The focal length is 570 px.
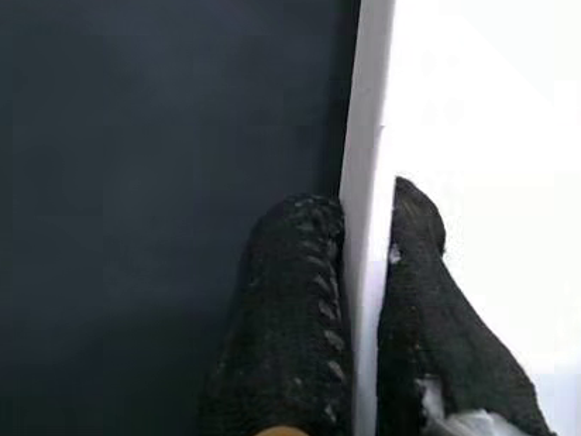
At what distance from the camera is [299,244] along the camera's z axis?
71 mm

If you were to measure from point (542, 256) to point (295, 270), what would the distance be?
0.333 ft

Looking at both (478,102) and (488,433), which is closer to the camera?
(488,433)

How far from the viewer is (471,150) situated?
138 mm

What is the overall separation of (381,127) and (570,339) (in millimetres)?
105

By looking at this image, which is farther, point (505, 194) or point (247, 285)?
point (505, 194)

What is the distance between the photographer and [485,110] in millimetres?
140

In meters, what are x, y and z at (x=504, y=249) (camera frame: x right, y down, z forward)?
(0.053, 0.008, 0.142)

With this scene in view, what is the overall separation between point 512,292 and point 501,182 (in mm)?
28

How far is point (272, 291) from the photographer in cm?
6.5

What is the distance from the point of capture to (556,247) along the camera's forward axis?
0.147 meters

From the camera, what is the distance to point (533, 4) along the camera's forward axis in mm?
149

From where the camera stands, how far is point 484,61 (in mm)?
141

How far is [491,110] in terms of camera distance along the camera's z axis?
0.141 meters

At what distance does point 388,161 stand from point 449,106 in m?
0.070

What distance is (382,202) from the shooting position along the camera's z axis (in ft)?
0.240

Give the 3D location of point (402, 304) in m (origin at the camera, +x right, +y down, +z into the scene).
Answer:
(0.013, 0.010, 0.066)

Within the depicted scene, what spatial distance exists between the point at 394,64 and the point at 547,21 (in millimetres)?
96

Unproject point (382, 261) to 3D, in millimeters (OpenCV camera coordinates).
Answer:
(12, 5, 72)
